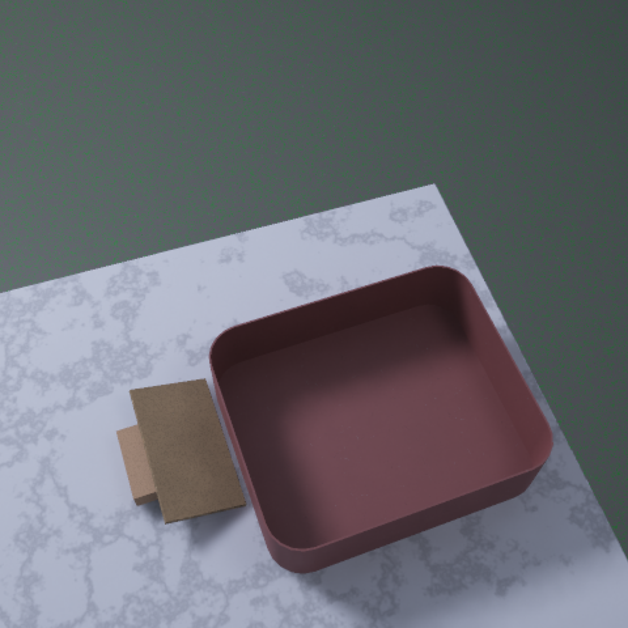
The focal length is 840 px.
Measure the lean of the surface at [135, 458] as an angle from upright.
90 deg.
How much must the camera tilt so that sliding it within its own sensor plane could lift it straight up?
59 deg.
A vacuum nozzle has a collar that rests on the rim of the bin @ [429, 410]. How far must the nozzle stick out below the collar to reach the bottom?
7.9 centimeters.
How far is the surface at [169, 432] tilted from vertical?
72 deg.
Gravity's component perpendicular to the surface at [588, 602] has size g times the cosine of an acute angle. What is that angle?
0 deg.
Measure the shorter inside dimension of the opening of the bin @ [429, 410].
24.7 centimeters.
